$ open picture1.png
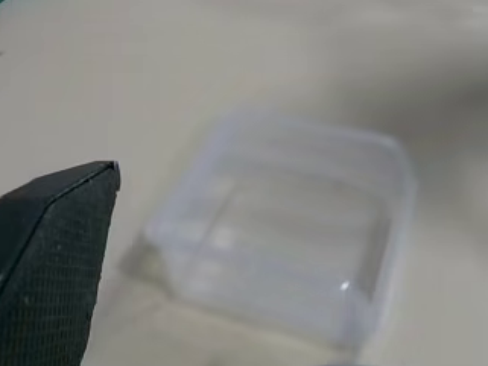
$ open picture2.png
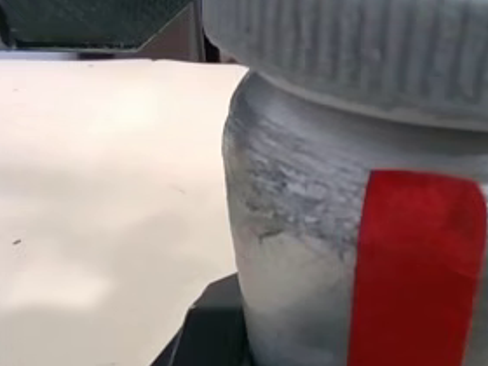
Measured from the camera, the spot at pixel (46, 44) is 7.8 cm away.
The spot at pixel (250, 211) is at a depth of 6.3 cm.
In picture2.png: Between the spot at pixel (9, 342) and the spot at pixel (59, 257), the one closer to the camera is the spot at pixel (9, 342).
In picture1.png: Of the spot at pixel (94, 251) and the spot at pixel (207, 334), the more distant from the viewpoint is the spot at pixel (207, 334).
